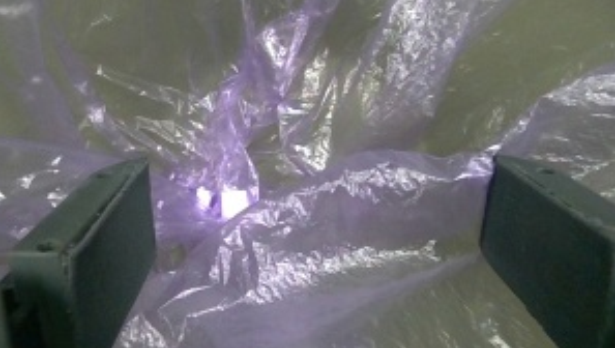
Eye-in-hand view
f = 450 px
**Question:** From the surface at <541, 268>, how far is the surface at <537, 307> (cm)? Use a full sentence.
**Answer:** The surface at <537, 307> lies at a distance from the surface at <541, 268> of about 0.7 cm.

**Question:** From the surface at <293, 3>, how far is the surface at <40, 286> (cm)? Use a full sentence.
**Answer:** The surface at <40, 286> lies at a distance from the surface at <293, 3> of about 12.4 cm.

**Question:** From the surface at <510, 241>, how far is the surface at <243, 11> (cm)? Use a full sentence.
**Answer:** The surface at <243, 11> lies at a distance from the surface at <510, 241> of about 11.2 cm.

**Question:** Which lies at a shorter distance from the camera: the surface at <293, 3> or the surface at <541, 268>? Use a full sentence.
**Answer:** Comparing the surface at <293, 3> and the surface at <541, 268>, the smaller distance from the camera belongs to the surface at <541, 268>.

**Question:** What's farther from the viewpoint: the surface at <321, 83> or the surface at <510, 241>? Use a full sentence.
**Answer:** Of the two, the surface at <321, 83> and the surface at <510, 241>, the farther is the surface at <321, 83>.

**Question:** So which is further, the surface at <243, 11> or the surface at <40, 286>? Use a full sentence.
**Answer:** Comparing the surface at <40, 286> and the surface at <243, 11>, the more distant object is the surface at <243, 11>.

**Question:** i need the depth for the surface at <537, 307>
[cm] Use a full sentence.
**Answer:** In camera coordinates, the surface at <537, 307> has a depth of 8.4 cm.

